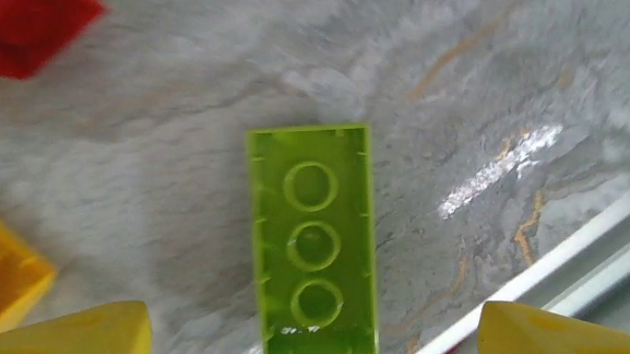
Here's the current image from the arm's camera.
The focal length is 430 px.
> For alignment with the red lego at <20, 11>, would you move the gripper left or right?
I'd say left.
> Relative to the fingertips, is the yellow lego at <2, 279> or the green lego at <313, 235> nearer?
The green lego is closer.
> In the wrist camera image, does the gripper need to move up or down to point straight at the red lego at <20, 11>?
Up, in its own frame.
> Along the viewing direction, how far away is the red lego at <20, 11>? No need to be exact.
The camera is 95 mm from the red lego at <20, 11>.
